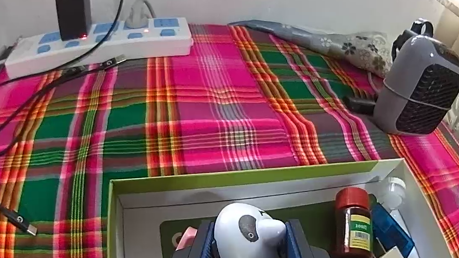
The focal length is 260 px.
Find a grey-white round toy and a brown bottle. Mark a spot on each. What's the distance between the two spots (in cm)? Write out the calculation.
Grey-white round toy: pixel (249, 237), depth ~ 10.7 cm
Brown bottle: pixel (351, 252), depth ~ 15.0 cm
Difference across the image ~ 7.2 cm
Depth difference = 15.0 - 10.7 = 4.3 cm
Total distance = sqrt(difference across the image**2 + depth difference**2) = sqrt(7.2**2 + 4.3**2) = 8.4 cm
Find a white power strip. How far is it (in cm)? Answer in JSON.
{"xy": [165, 37], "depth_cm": 27.6}
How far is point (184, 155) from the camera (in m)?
0.20
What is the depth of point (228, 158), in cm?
21.2
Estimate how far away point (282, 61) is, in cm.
34.5
